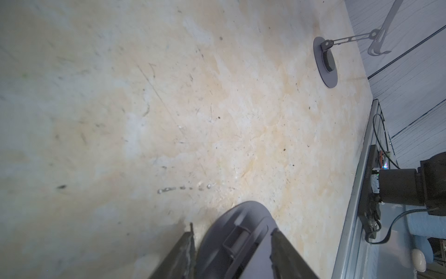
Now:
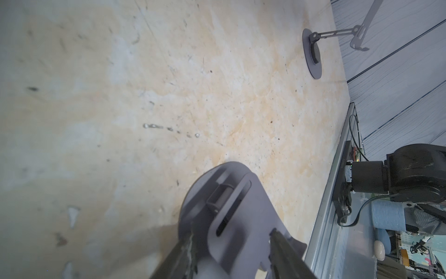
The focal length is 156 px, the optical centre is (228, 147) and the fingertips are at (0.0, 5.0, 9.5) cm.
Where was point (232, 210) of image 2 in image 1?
[248, 257]
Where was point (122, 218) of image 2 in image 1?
out of view
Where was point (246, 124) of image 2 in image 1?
[257, 160]
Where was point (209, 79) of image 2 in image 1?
[218, 126]
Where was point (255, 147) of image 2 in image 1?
[268, 181]
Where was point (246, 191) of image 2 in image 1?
[263, 235]
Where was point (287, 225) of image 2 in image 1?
[307, 255]
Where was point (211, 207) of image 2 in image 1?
[227, 250]
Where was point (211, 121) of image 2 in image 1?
[222, 167]
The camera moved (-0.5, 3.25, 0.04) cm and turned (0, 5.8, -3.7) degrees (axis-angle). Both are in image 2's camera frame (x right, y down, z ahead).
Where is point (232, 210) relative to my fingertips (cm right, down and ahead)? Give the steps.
Same point in image 1: (248, 257)
Lens distortion: small
Corrected for the turn = (248, 257) rotated by (0, -5.8, 3.7) degrees = (225, 257)
Parallax in y = 257 - 210 = 47 px
Pixels from centre = 257 - 147 = 110 px
Depth = (focal length * move down - pixels from centre * move ahead) / parallax = (156 * 3.25 - 110 * 0.04) / 47 = (507 - 4.4) / 47 = 502.6 / 47 = 10.7 cm
Right of the camera: about 0.3 cm
Down from the camera: about 4.0 cm
From the fingertips = (right, down, depth) - fingertips = (0.3, 4.0, 10.7) - (0.0, 5.0, 9.5) = (0.3, -1.0, 1.2) cm
Between the fingers? no
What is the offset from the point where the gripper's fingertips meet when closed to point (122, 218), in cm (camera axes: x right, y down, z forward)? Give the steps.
Same point in image 1: out of view, so can't triangulate
Depth: about 7.6 cm
Right of the camera: about -5.2 cm
Down from the camera: about 3.2 cm
From the fingertips = (right, down, depth) - fingertips = (-5.2, 3.2, 7.6) - (0.0, 5.0, 9.5) = (-5.2, -1.8, -1.9) cm
Between the fingers? no
